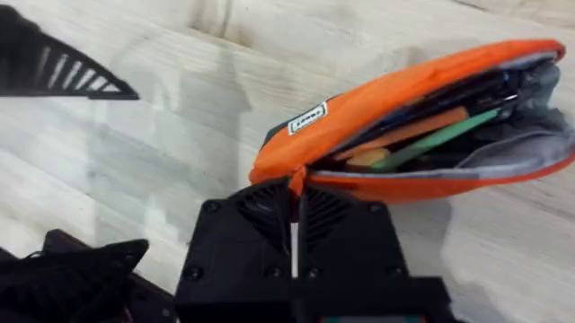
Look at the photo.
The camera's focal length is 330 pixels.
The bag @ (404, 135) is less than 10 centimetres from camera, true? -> No.
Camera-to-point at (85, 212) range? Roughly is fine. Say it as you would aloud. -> Forty centimetres.
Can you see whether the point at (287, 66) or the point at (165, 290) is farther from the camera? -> The point at (165, 290).
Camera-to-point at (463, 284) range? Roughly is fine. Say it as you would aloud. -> Twenty-nine centimetres.
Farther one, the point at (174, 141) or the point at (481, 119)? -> The point at (174, 141).
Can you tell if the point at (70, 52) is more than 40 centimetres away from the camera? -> No.
